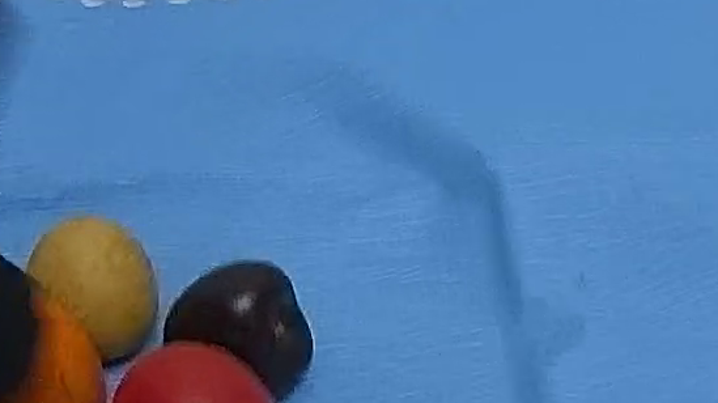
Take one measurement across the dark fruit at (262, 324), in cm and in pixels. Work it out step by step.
True size ≈ 2.5 cm
Edges: (188, 286), (312, 350)
Size in pixels = sqrt((312 - 188)^2 + (350 - 286)^2) = 140 px
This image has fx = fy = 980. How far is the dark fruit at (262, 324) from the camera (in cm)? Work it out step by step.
Distance = focal length * true size / size in pixels = 980 * 2.5 / 140 = 17.5 cm
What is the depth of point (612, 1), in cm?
29.4
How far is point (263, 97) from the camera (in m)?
0.250
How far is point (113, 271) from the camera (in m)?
0.179
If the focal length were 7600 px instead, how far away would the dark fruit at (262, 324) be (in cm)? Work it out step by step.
Distance = focal length * true size / size in pixels = 7600 * 2.5 / 140 = 135.7 cm
